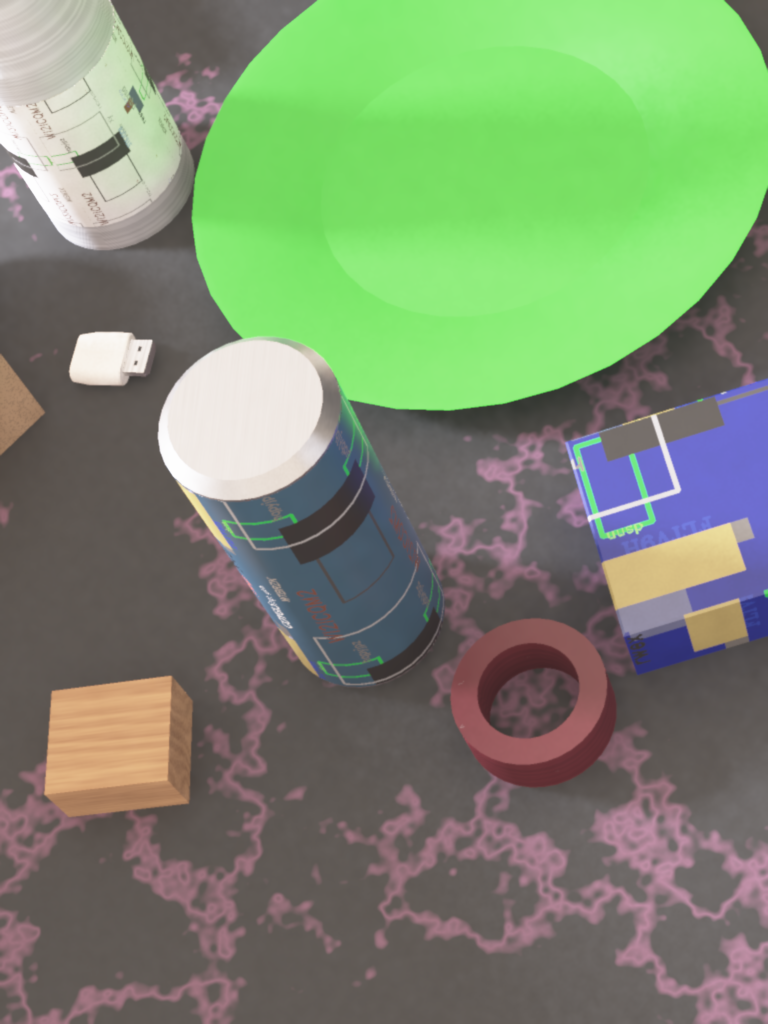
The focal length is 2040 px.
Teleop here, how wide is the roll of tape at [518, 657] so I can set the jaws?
Approx. 48 mm.
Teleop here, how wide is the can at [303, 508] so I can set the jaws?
Approx. 52 mm.
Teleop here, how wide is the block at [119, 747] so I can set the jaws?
Approx. 46 mm.
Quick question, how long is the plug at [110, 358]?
Approx. 31 mm.
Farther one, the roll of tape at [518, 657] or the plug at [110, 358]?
The plug.
